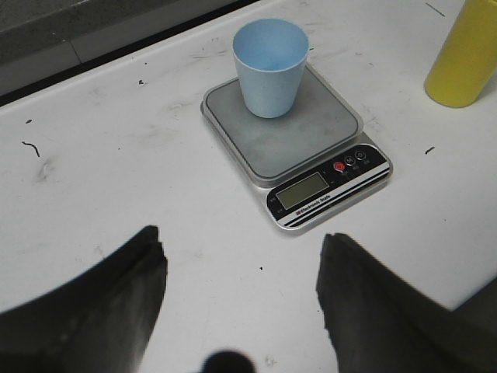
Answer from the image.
> Taking the cup as the fixed target, in which direction, right or left, must the yellow bottle travel within the frame?
left
> To reach the yellow bottle, does the scale near (309, 161) need to go left or right, judging by the image?
right
> Compared to the cup, which way vertically is the scale near (309, 161) in the image, down or up?
down
